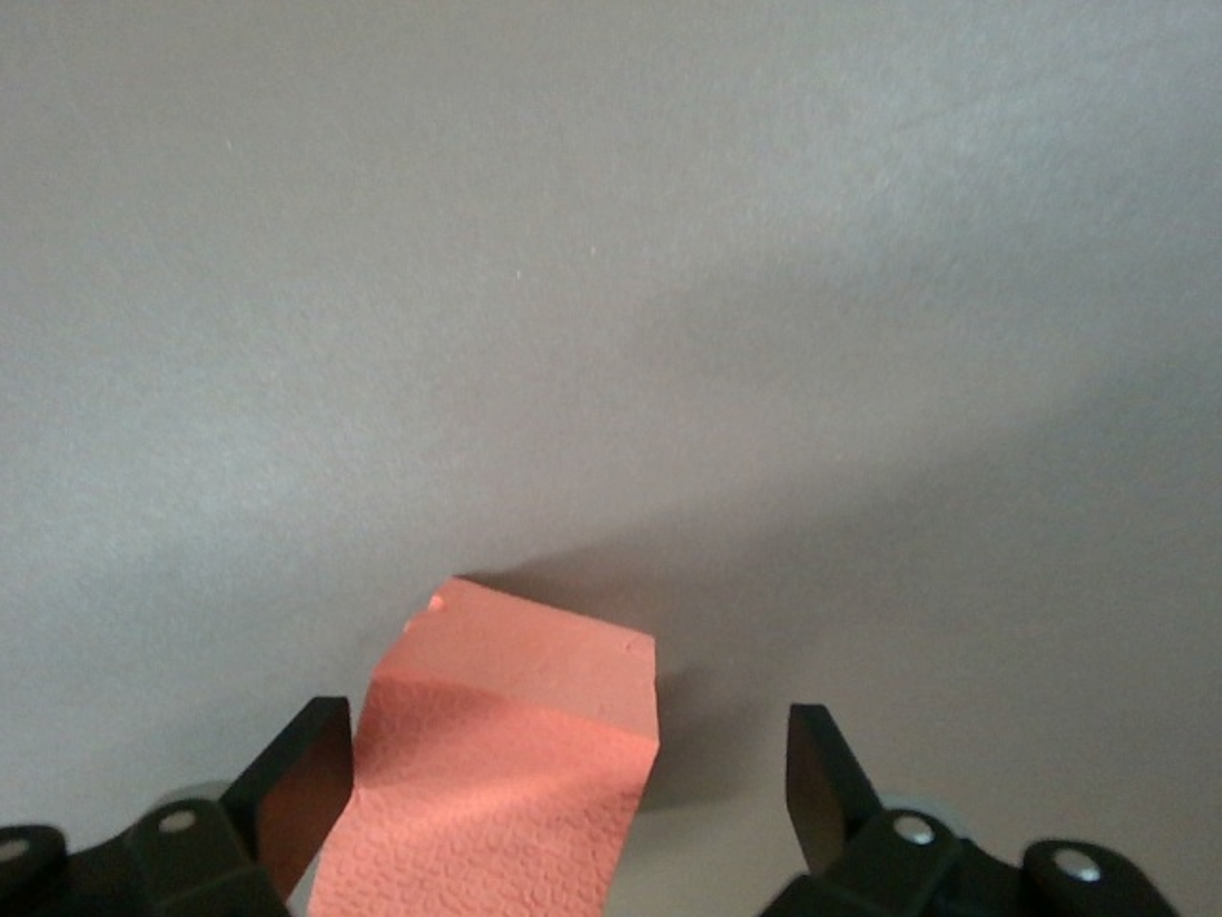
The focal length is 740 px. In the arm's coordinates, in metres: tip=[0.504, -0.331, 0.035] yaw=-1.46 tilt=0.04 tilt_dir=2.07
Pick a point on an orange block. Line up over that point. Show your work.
Orange block: at (506, 767)
Going straight down, the gripper lands at: (570, 746)
Offset right in the picture ~ -0.011 m
Offset up in the picture ~ 0.003 m
Picture right, in the arm's axes = (cos(yaw), sin(yaw)) = (cos(-1.46), sin(-1.46)) = (0.111, -0.994)
Picture up, in the arm's axes = (-sin(yaw), cos(yaw)) = (0.994, 0.111)
Move = offset right * picture right + offset up * picture up = -0.011 * (0.111, -0.994) + 0.003 * (0.994, 0.111) = (0.002, 0.011) m
New position = tip + move = (0.504, -0.331) + (0.002, 0.011) = (0.506, -0.320) m
Length of the move = sqrt(0.002**2 + 0.011**2) = 0.011 m
Lined up before the move (within 0.02 m)? 0.011 < 0.02, so yes
